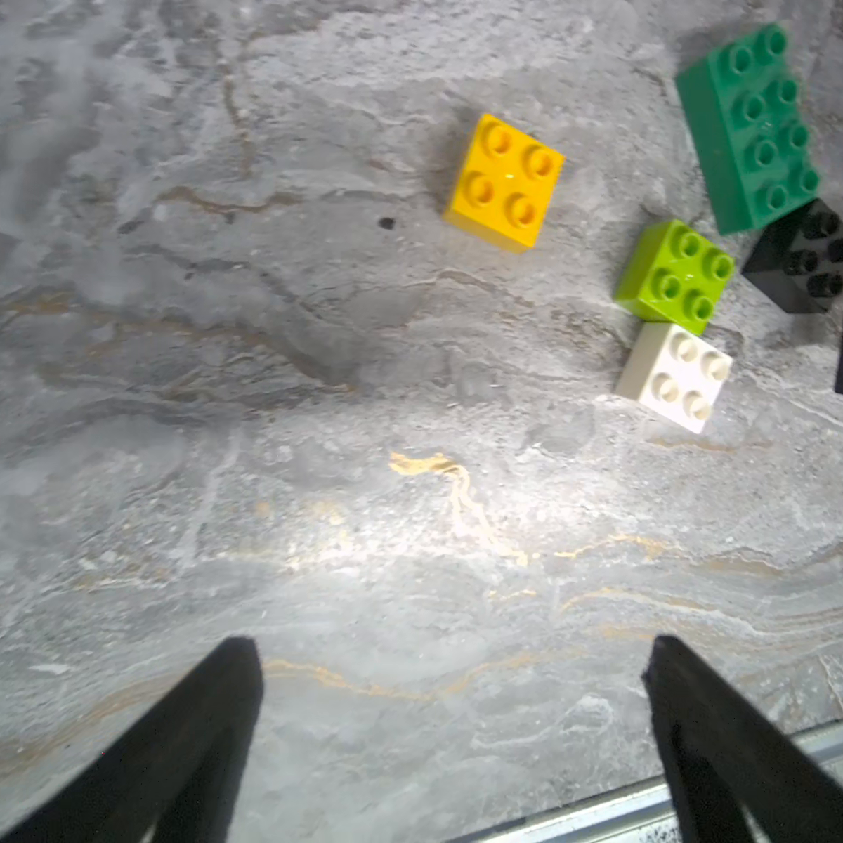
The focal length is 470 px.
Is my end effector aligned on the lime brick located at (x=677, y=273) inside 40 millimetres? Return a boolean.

false

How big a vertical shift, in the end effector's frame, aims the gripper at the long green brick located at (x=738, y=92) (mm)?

up by 105 millimetres

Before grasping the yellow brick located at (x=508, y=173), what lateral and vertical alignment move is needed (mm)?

right by 18 millimetres, then up by 80 millimetres

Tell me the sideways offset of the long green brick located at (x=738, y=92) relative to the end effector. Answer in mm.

right by 105 millimetres

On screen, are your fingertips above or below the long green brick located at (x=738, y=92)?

below

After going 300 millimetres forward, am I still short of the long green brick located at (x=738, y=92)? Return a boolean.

false

